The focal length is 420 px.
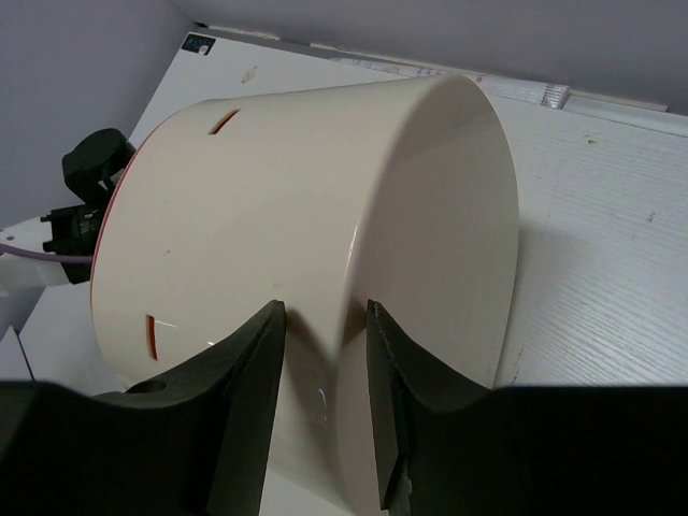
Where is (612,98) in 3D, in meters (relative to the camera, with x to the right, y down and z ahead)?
(0.233, -0.145, 0.363)

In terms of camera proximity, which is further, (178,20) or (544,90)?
(178,20)

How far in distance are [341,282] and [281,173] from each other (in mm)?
57

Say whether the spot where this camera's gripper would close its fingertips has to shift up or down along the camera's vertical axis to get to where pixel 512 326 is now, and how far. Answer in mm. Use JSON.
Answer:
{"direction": "down", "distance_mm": 34}

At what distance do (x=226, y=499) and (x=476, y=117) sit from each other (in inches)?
7.79

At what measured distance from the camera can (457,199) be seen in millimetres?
203

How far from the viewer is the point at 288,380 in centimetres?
15.1

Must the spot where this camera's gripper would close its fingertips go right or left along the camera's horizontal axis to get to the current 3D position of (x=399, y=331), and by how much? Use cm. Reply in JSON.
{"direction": "right", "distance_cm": 2.1}

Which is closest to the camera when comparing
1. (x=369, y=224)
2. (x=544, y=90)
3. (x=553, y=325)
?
(x=369, y=224)

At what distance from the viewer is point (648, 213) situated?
1.027 feet

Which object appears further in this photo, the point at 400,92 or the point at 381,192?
the point at 400,92

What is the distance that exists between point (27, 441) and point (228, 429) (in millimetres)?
45

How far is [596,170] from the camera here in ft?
1.12

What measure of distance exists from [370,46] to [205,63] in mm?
358

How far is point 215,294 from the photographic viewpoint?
172mm

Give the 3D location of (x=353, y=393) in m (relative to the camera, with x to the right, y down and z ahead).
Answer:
(0.003, 0.046, 0.149)

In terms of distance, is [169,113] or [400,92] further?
[169,113]

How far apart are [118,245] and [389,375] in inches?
7.13

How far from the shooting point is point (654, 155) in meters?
0.32

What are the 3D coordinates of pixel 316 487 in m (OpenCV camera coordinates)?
(-0.011, 0.087, 0.163)

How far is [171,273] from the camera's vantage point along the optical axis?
0.19 m

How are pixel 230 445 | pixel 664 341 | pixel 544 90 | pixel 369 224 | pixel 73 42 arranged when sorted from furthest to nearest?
1. pixel 73 42
2. pixel 544 90
3. pixel 664 341
4. pixel 369 224
5. pixel 230 445

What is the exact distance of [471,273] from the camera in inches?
9.36

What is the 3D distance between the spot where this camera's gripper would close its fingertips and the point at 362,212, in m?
0.04

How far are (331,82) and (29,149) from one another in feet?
1.95

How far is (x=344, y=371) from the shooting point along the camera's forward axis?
0.468ft

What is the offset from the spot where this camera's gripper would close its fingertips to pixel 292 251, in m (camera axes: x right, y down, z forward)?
(-0.012, -0.021, 0.004)
